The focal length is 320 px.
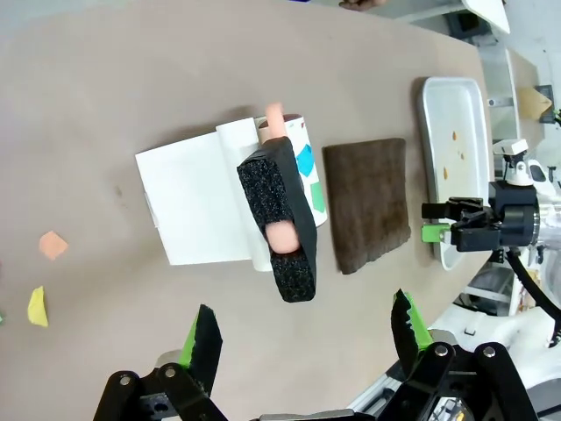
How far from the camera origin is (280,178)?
0.480 ft

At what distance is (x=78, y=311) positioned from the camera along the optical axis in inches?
8.86

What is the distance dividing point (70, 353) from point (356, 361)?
0.403 m

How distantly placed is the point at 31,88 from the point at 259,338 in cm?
33.8

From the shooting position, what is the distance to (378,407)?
0.780 metres

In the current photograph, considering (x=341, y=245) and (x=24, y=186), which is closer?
(x=24, y=186)

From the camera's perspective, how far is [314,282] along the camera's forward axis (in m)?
0.166

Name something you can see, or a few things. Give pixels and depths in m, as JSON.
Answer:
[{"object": "white stand", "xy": [197, 206], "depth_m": 0.240}]

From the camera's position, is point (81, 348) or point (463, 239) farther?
point (463, 239)

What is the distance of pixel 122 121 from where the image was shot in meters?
0.230

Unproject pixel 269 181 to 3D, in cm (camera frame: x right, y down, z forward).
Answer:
(-0.8, -2.1, 14.7)

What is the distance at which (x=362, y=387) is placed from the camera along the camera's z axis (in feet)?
1.614

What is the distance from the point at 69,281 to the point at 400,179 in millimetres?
437

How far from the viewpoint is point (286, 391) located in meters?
0.383

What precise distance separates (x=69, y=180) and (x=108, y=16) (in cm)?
14.8

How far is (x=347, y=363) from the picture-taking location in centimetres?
45.2

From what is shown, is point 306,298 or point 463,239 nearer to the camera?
point 306,298

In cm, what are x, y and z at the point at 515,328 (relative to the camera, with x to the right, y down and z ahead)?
(64.8, 28.7, 70.0)
